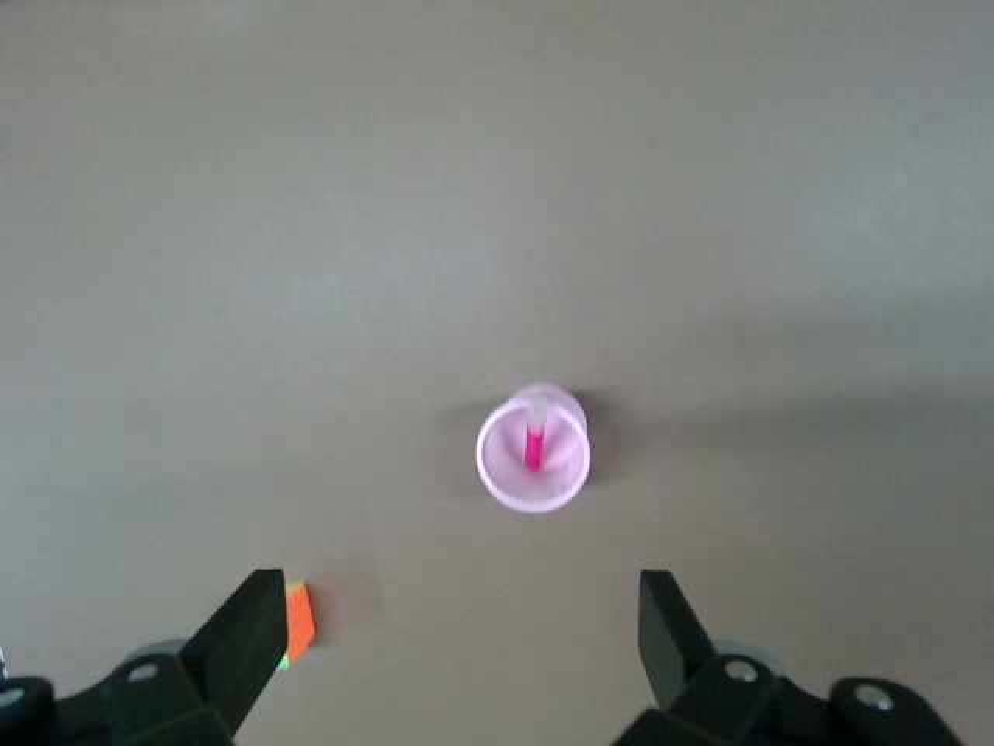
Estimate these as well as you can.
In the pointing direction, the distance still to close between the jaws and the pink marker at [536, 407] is 30.1 cm.
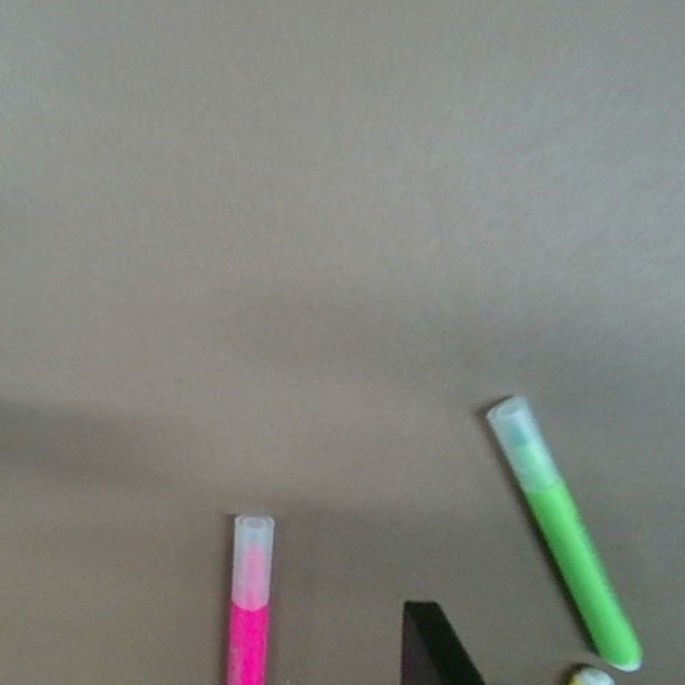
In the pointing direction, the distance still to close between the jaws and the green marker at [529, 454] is 11.1 cm.
